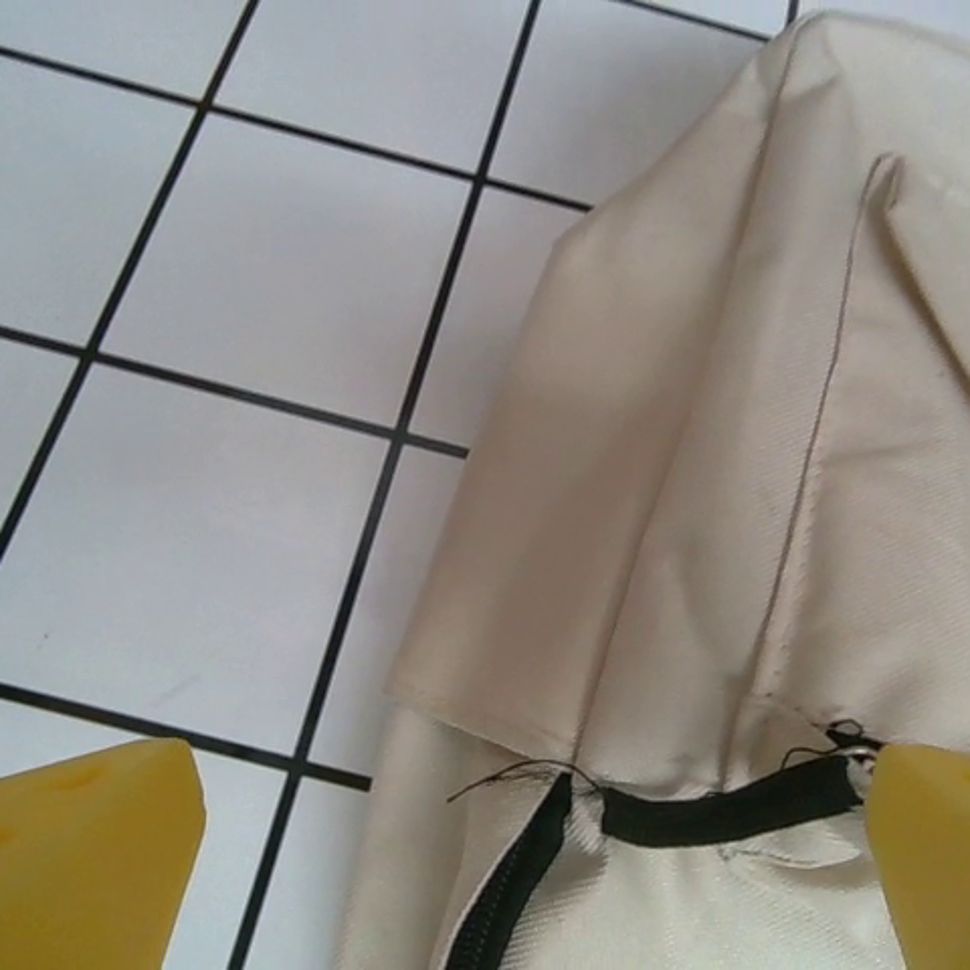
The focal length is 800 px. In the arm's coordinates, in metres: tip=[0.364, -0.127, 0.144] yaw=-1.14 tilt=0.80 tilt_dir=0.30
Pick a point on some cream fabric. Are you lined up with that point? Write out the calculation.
Cream fabric: at (823, 459)
Where the gripper would land if it went straight down: (481, 770)
Offset right in the image ~ 0.071 m
Offset up in the image ~ 0.064 m
Image right, in the arm's axes = (cos(yaw), sin(yaw)) = (cos(-1.14), sin(-1.14)) = (0.418, -0.909)
Image up, in the arm's axes = (-sin(yaw), cos(yaw)) = (0.909, 0.418)
Move = offset right * image right + offset up * image up = 0.071 * (0.418, -0.909) + 0.064 * (0.909, 0.418) = (0.088, -0.038) m
New position = tip + move = (0.364, -0.127) + (0.088, -0.038) = (0.452, -0.165) m
Distance to move = sqrt(0.088**2 + (-0.038)**2) = 0.096 m
Lined up (within 0.02 m)? 0.096 >= 0.02, so no
